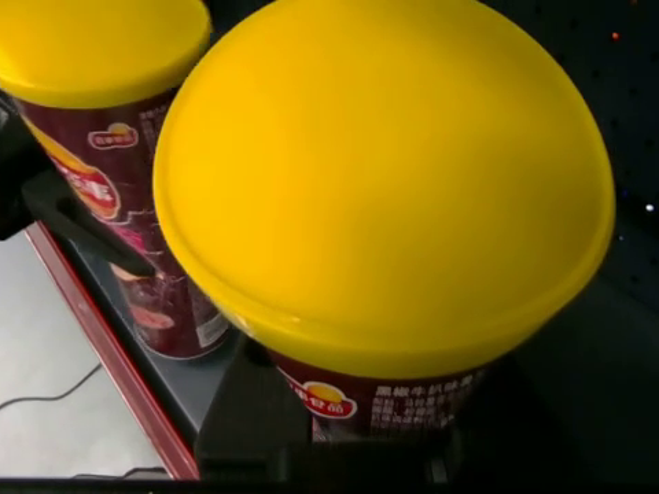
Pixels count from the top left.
How far are point (43, 443) and point (33, 324) from each other (centimeters)? Just the number. 35.5
what is distance of point (630, 272) to the camera
[centimeters] Just the number. 31.9
What's the depth to point (165, 303) (centimeters)? Just the number. 21.6
From where the camera sits, does point (63, 257) lie nearer than point (33, 324)? yes
Next, the distance between point (630, 272) and point (6, 380). [centimeters] Just the number. 149.8
what depth is point (6, 380) at
[centimeters] Just the number. 123.9
At what distance from the camera does point (44, 384) appear (centimeters)? Just the number. 122.5
please estimate depth for point (43, 443)
[centimeters] Just the number. 115.3
